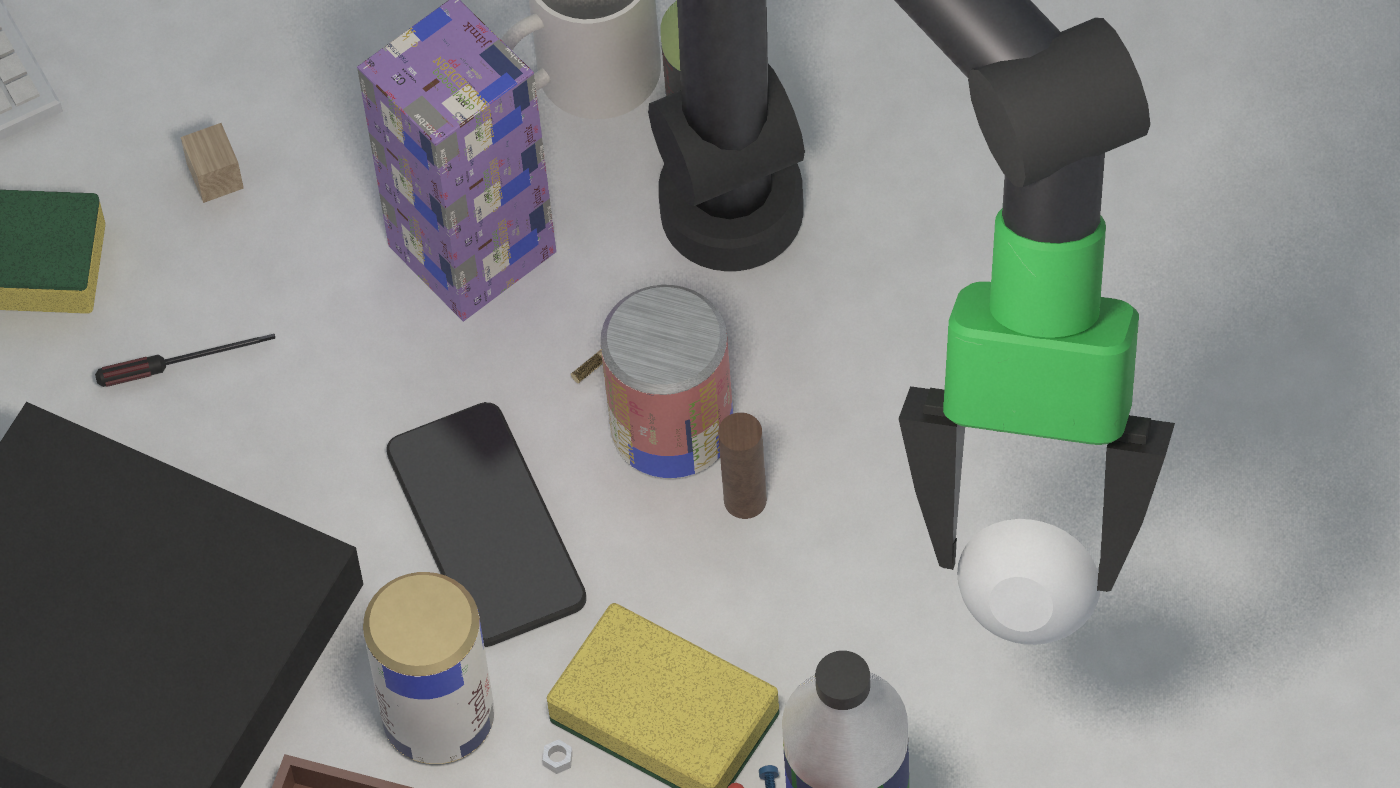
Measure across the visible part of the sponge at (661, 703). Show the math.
Actual span ≈ 11.9 cm
Edges: (573, 657), (752, 752)
Span in pixels = √((752 - 573)² + (752 - 657)²) = 203 px
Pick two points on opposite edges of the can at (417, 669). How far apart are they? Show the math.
Actual span ≈ 6.5 cm
Edges: (373, 679), (485, 656)
Span in pixels = √((485 - 373)² + (679 - 656)²) = 114 px
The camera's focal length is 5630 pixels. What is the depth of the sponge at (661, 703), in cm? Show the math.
Depth = focal length · actual span / span in pixels = 5630 · 11.9 / 203 = 330.0 cm
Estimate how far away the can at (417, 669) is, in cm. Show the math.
Depth = focal length · actual span / span in pixels = 5630 · 6.5 / 114 = 321.0 cm
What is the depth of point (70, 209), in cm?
342.9
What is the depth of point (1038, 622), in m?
3.08
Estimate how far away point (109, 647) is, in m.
3.26
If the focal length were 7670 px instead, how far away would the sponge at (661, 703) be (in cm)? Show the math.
Depth = focal length · actual span / span in pixels = 7670 · 11.9 / 203 = 449.6 cm
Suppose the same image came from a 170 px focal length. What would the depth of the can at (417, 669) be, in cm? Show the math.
Depth = focal length · actual span / span in pixels = 170 · 6.5 / 114 = 9.7 cm
